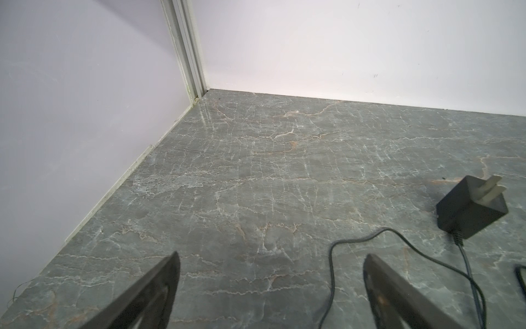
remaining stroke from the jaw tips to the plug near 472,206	7.1cm
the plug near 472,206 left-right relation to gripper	right
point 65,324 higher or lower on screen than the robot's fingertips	lower
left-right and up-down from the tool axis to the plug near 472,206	right: 19.1cm, down: 2.3cm
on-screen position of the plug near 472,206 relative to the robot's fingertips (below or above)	above
